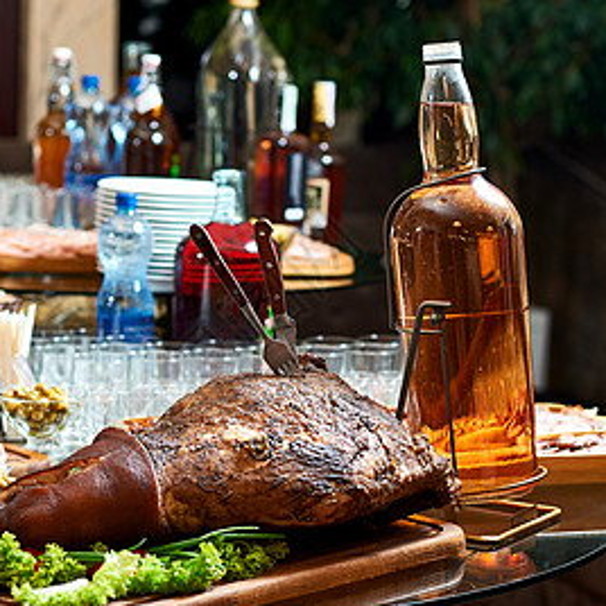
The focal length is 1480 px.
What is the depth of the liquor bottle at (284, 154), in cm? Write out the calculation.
Edges: (287, 83), (279, 223)
Actual span ~ 28.0 cm
Apparent span = sqrt((287 - 279)**2 + (223 - 83)**2) = 140 px
Distance = focal length * actual span / apparent span = 1480 * 28.0 / 140 = 296.0 cm
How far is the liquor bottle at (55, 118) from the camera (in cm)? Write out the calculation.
Edges: (60, 47), (48, 187)
Actual span ~ 31.0 cm
Apparent span = sqrt((60 - 48)**2 + (187 - 47)**2) = 141 px
Distance = focal length * actual span / apparent span = 1480 * 31.0 / 141 = 325.4 cm
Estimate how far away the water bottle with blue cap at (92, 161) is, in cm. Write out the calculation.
Edges: (96, 75), (85, 229)
Actual span ~ 32.6 cm
Apparent span = sqrt((96 - 85)**2 + (229 - 75)**2) = 154 px
Distance = focal length * actual span / apparent span = 1480 * 32.6 / 154 = 313.3 cm
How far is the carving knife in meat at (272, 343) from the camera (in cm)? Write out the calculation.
Edges: (203, 225), (293, 375)
Actual span ~ 18.2 cm
Apparent span = sqrt((293 - 203)**2 + (375 - 225)**2) = 175 px
Distance = focal length * actual span / apparent span = 1480 * 18.2 / 175 = 153.9 cm
